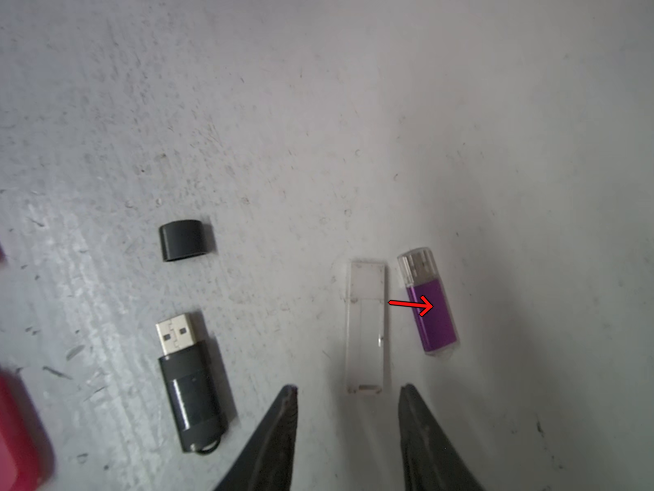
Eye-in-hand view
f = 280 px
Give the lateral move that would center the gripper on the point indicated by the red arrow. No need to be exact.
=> 0.04 m to the right
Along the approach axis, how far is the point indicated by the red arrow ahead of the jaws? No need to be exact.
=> 0.05 m
